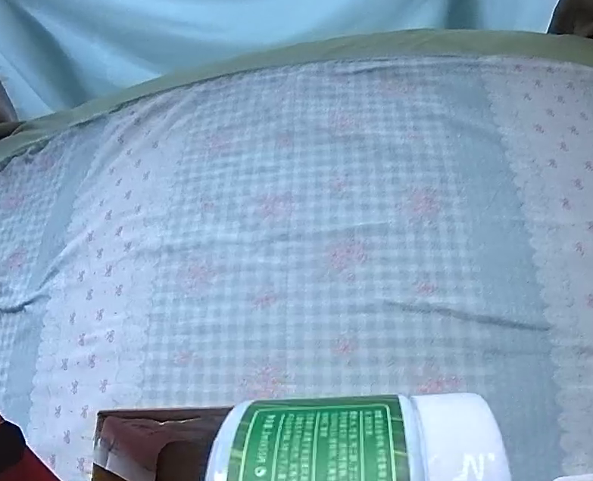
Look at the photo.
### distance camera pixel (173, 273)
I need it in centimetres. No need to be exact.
52 cm from the camera.

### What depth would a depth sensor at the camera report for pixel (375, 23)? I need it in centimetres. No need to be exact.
Maybe 88 cm.

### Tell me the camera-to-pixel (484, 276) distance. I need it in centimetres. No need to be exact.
About 43 cm.

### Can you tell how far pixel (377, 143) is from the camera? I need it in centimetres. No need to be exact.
Approximately 55 cm.

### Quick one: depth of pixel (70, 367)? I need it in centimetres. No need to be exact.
The camera is 50 cm from pixel (70, 367).

